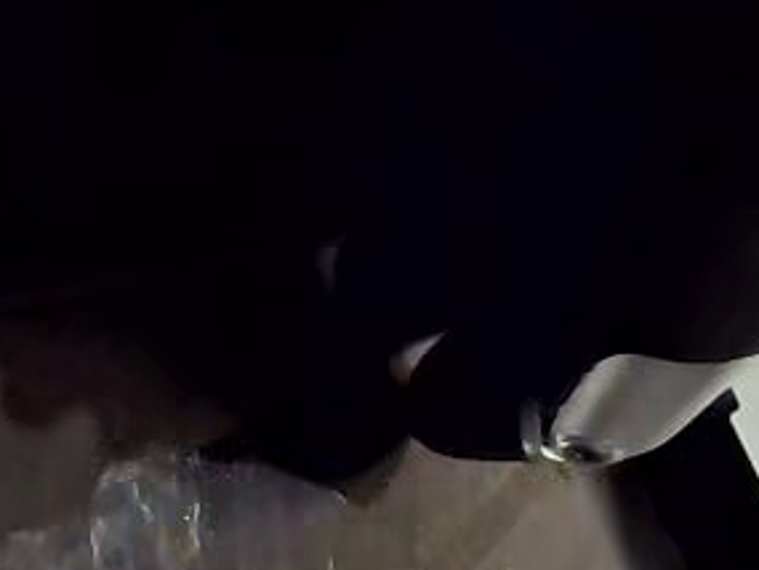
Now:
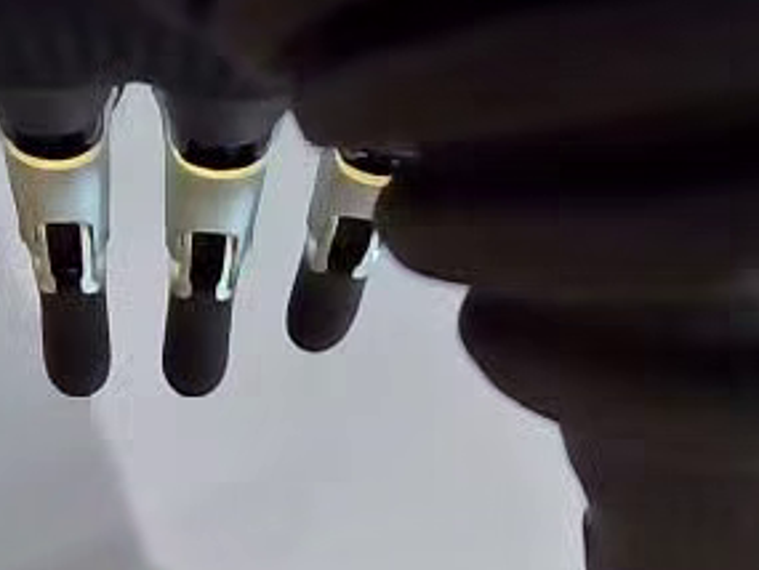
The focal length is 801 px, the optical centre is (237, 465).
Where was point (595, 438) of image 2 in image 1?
on the gripper
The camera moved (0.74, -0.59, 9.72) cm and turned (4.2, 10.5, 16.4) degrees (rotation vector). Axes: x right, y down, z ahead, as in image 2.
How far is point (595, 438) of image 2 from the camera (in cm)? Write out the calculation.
In image 1: it moves with the camera, so can't triangulate
Depth by eye ~ 10.3 cm
